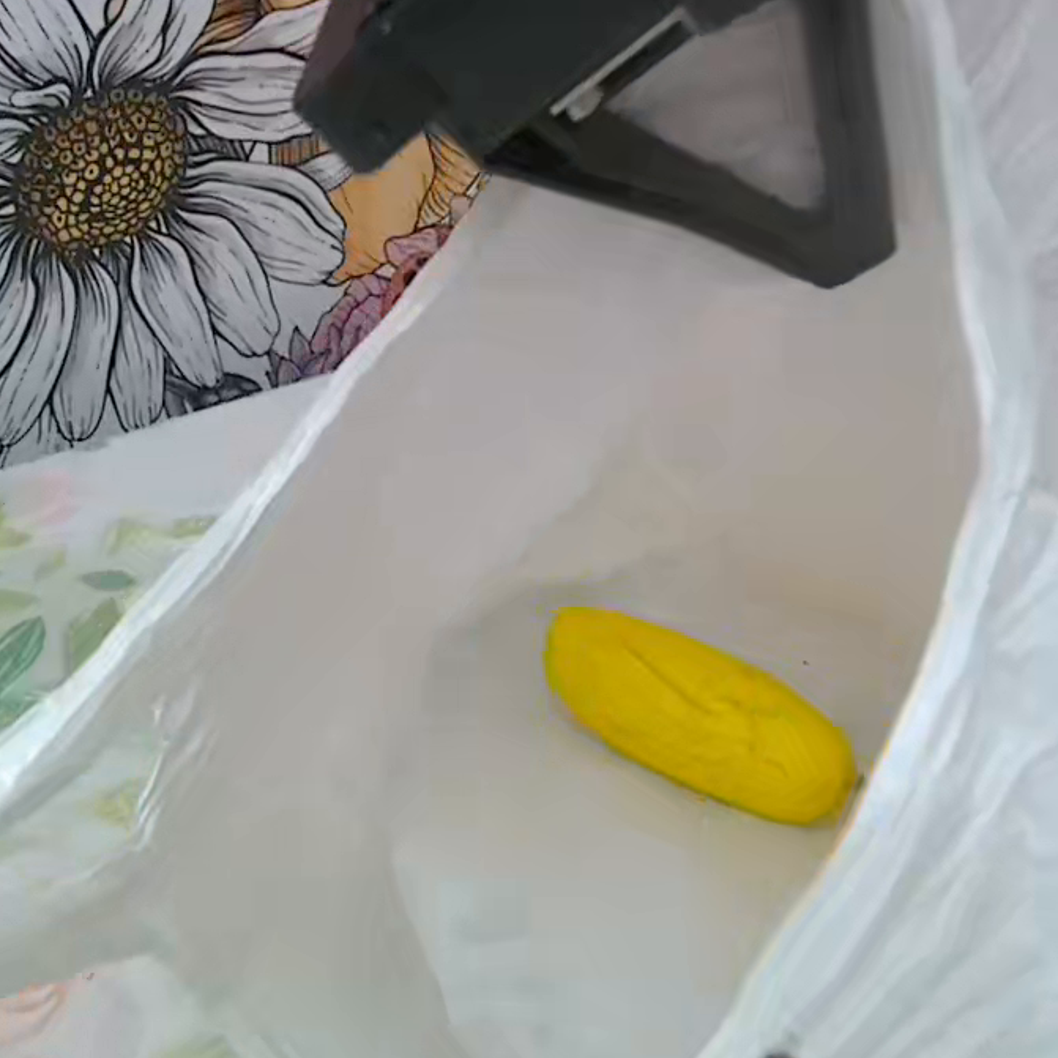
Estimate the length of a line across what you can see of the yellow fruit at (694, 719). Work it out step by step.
Real span ≈ 5.0 cm
Endpoints: (667, 778), (726, 654)
Span in pixels = sqrt((726 - 667)^2 + (778 - 654)^2) = 137 px
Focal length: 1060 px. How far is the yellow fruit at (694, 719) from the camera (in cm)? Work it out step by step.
Distance from the camera = focal length * real span / span in pixels = 1060 * 5.0 / 137 = 38.7 cm
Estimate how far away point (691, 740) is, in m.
0.403
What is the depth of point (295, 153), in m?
0.652
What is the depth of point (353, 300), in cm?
72.8
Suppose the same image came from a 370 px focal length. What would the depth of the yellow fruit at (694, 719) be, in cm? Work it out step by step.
Distance from the camera = focal length * real span / span in pixels = 370 * 5.0 / 137 = 13.5 cm
